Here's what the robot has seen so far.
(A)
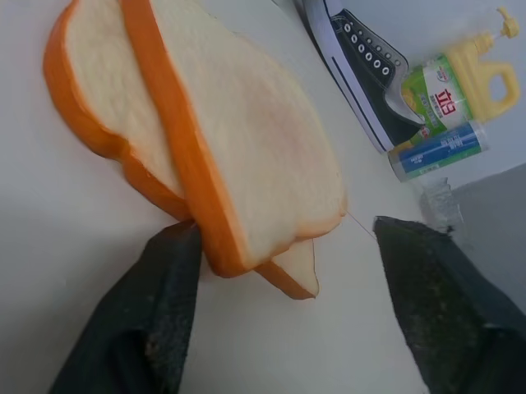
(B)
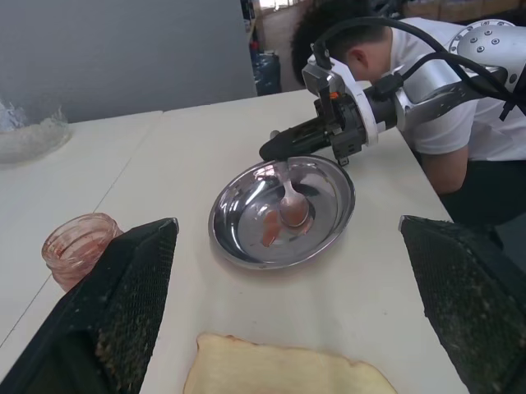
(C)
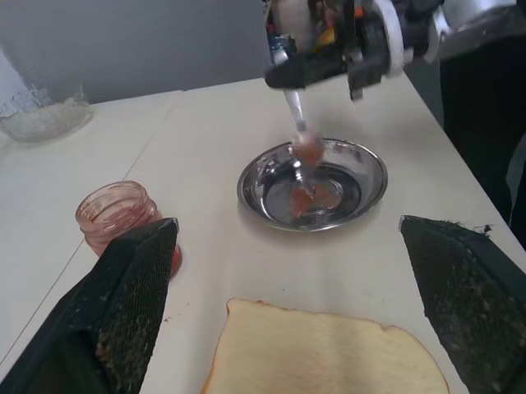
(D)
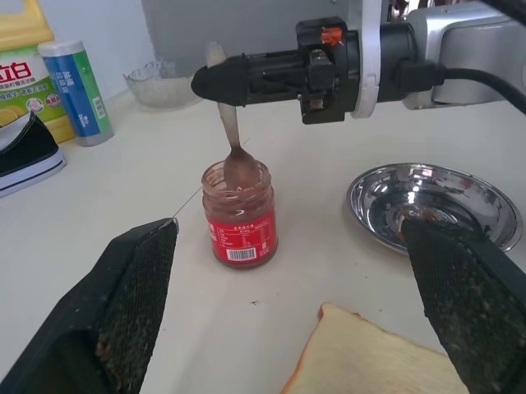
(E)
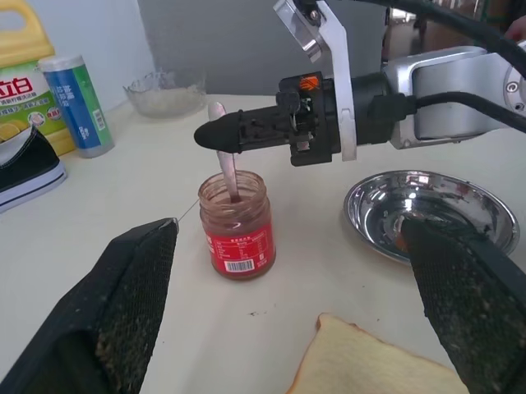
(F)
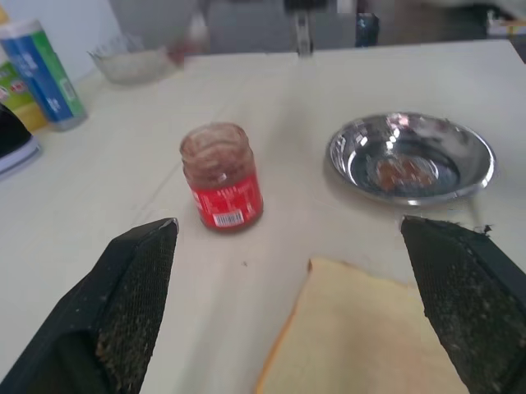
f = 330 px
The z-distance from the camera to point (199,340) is 20.4 cm.
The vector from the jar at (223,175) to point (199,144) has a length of 3.0 cm.
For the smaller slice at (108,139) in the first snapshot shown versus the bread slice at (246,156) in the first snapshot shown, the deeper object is the bread slice.
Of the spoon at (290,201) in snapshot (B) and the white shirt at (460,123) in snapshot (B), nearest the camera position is the spoon.
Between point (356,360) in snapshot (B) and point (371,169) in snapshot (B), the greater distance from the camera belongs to point (371,169) in snapshot (B).
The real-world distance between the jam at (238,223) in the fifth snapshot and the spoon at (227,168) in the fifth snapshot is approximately 4.0 cm.
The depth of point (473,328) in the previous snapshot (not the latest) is 6.7 cm.
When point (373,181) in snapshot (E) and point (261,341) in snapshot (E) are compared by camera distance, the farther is point (373,181) in snapshot (E).
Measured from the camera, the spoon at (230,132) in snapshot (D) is 22.7 cm away.
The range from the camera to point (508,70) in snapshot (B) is 27.0 cm.
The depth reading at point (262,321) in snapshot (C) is 22.2 cm.
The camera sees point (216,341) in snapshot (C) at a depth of 22.6 cm.
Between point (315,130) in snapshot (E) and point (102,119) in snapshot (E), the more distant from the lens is point (102,119) in snapshot (E).
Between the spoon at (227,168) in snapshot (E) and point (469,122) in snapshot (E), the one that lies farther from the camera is the spoon at (227,168) in snapshot (E).
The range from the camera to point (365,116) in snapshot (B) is 29.7 cm.
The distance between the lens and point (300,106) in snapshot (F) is 42.1 cm.
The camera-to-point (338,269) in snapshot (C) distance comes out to 25.3 cm.
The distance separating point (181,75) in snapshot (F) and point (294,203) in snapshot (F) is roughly 42.1 cm.
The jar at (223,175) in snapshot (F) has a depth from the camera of 23.9 cm.
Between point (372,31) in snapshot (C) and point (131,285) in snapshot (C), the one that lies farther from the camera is point (372,31) in snapshot (C).
